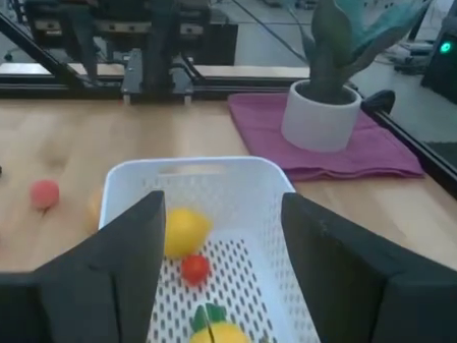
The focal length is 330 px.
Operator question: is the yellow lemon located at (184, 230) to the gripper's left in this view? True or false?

True

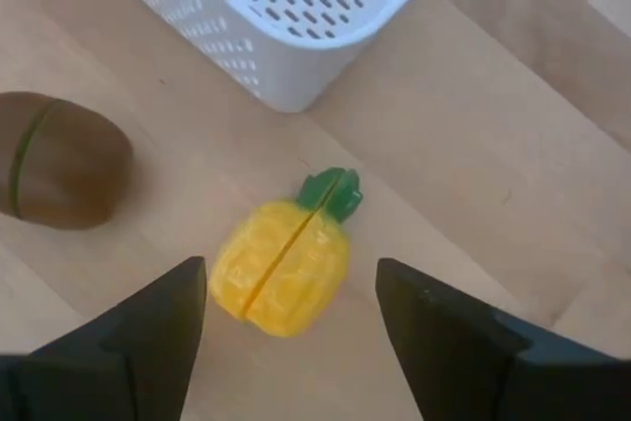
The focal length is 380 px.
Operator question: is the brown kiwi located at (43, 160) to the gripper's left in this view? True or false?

True

